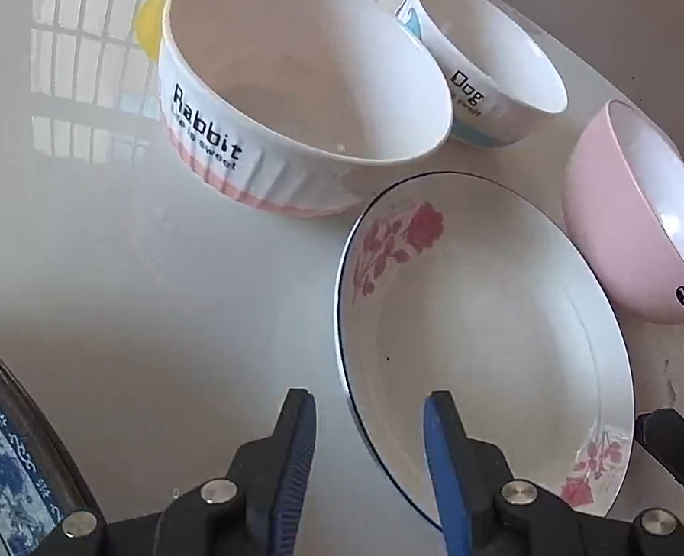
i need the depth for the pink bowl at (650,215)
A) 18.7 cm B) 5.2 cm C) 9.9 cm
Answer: A) 18.7 cm
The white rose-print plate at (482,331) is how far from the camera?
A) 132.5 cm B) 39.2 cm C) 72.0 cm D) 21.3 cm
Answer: D) 21.3 cm
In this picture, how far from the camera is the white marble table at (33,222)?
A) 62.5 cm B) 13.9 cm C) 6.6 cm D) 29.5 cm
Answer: B) 13.9 cm
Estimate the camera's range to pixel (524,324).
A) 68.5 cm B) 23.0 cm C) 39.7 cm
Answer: B) 23.0 cm
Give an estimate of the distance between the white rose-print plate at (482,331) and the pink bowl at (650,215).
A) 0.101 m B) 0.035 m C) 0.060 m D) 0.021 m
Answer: A) 0.101 m
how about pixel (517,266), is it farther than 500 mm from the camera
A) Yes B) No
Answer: B) No
